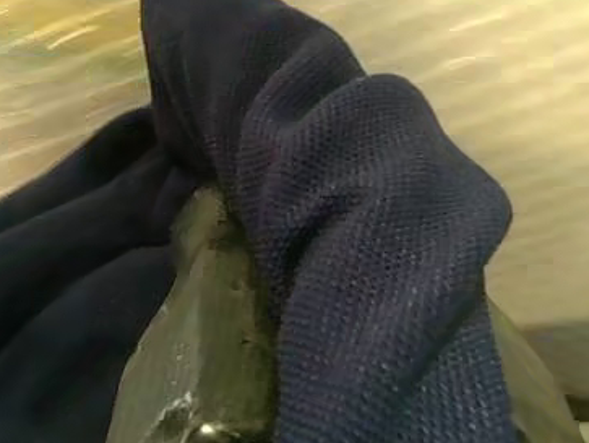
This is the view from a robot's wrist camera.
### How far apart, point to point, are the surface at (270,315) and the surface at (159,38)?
4.8cm

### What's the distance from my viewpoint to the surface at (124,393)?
6.2cm

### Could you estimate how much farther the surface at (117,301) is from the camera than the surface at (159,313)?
3.4cm

